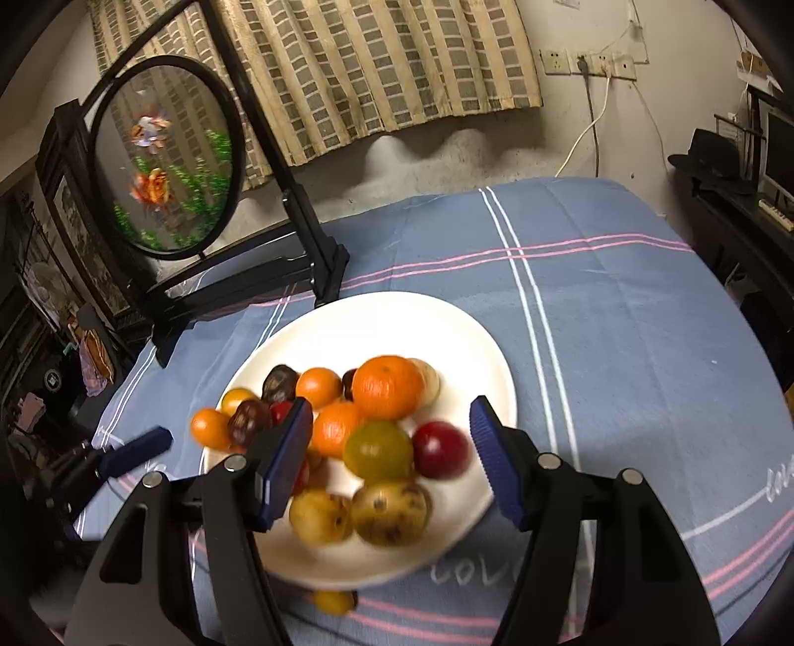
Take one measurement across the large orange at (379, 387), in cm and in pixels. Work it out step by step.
True span ≈ 4.4 cm
Opposite edges: (351, 386), (424, 390)
Span in pixels = √((424 − 351)² + (390 − 386)²) = 73 px
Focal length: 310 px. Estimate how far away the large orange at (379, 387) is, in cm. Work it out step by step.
Depth = focal length × true span ÷ span in pixels = 310 × 4.4 ÷ 73 = 18.7 cm
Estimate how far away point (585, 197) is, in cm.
33.6
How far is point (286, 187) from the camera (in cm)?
30.1
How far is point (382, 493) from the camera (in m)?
0.152
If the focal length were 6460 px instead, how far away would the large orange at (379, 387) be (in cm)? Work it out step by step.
Depth = focal length × true span ÷ span in pixels = 6460 × 4.4 ÷ 73 = 389.4 cm
